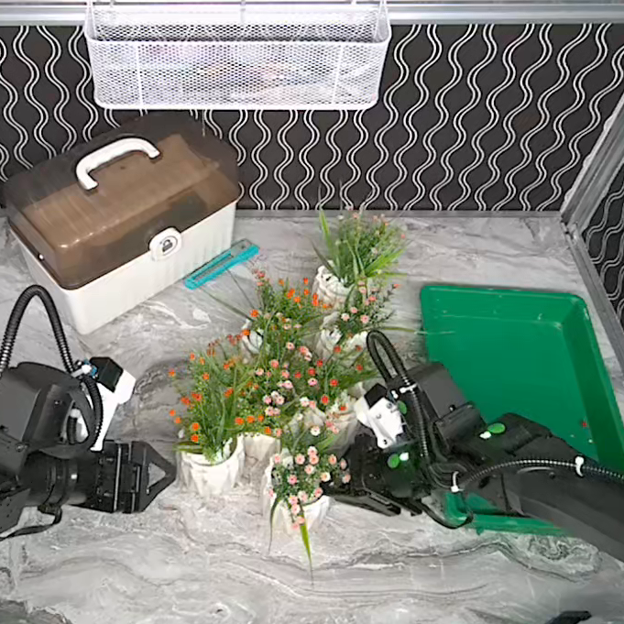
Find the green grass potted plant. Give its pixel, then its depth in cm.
(361, 245), 102.0 cm
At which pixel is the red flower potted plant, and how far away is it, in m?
(287, 309), 0.915 m
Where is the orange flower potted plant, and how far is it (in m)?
(213, 416), 0.805 m
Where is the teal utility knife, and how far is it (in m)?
(241, 253), 1.147 m
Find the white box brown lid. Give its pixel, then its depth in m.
(99, 225), 0.922 m
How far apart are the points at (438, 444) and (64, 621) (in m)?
0.49
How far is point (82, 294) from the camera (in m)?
0.96
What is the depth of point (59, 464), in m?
0.62
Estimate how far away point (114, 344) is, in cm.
105.5
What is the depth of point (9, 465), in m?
0.56
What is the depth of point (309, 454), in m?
0.76
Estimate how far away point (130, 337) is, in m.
1.06
